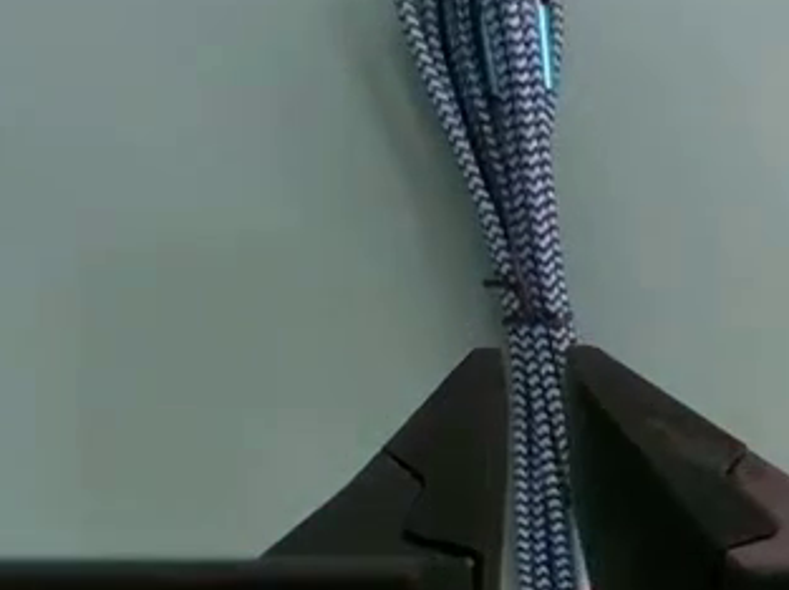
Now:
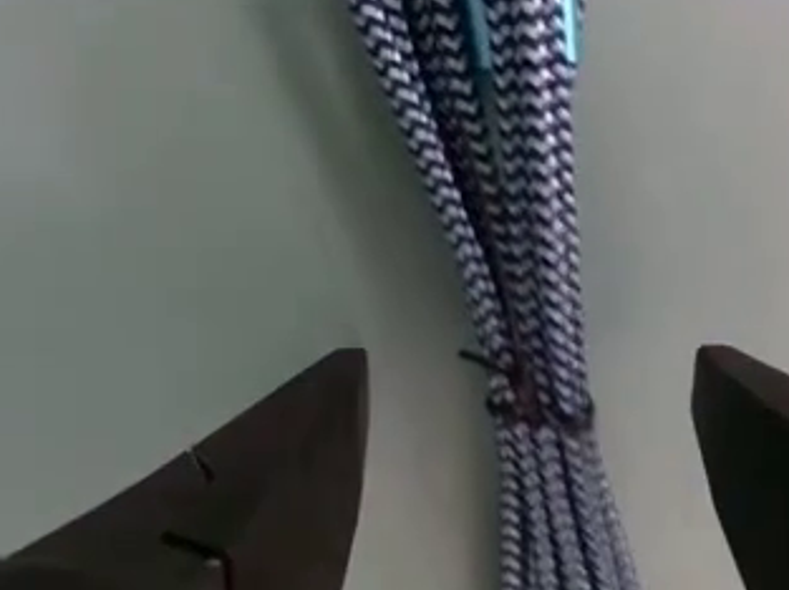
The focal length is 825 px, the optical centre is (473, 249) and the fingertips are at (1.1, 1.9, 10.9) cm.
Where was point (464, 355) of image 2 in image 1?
[487, 283]
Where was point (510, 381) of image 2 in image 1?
[515, 295]
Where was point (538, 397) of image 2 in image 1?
[533, 303]
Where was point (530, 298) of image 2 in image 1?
[525, 234]
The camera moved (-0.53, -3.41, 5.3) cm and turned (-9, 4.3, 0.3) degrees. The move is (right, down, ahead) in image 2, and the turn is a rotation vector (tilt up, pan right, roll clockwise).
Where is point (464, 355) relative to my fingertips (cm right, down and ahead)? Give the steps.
In image 1: (487, 283)
Lens distortion: small
With the camera's turn undone = (487, 283) rotated by (9, -4.3, -0.3) degrees = (425, 153)
Disparity in y = 153 − 355 = -202 px
Pixels from centre = 153 − 249 = -96 px
Depth = (focal length × move down − pixels from centre × move ahead) ÷ disparity = (825 × (-3.41) − (-96) × 5.3) ÷ (-202) = (-2813.25 − (-508.8)) ÷ (-202) = -2304.45 ÷ (-202) = 11.4 cm
Right of the camera = (x − centre x) × depth ÷ focal length = (464 − 473) × 11.4 ÷ 825 = -0.1 cm
Down from the camera = (y − centre y) × depth ÷ focal length = (355 − 249) × 11.4 ÷ 825 = 1.5 cm
From the fingertips = (right, down, depth) − fingertips = (-0.1, 1.5, 11.4) − (1.1, 1.9, 10.9) = (-1.2, -0.4, 0.5) cm
Would closing now pinch that exact spot? maybe
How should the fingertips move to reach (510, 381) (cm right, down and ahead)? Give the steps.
In image 1: (515, 295)
Lens distortion: small
With the camera's turn undone = (515, 295) rotated by (9, -4.3, -0.3) degrees = (453, 165)
Disparity in y = 165 − 381 = -216 px
Pixels from centre = 165 − 249 = -84 px
Depth = (focal length × move down − pixels from centre × move ahead) ÷ disparity = (825 × (-3.41) − (-84) × 5.3) ÷ (-216) = (-2813.25 − (-445.2)) ÷ (-216) = -2368.05 ÷ (-216) = 11.0 cm
Right of the camera = (x − centre x) × depth ÷ focal length = (510 − 473) × 11.0 ÷ 825 = 0.5 cm
Down from the camera = (y − centre y) × depth ÷ focal length = (381 − 249) × 11.0 ÷ 825 = 1.8 cm
From the fingertips = (right, down, depth) − fingertips = (0.5, 1.8, 11.0) − (1.1, 1.9, 10.9) = (-0.6, -0.1, 0.1) cm
Would closing now pinch that exact spot? yes
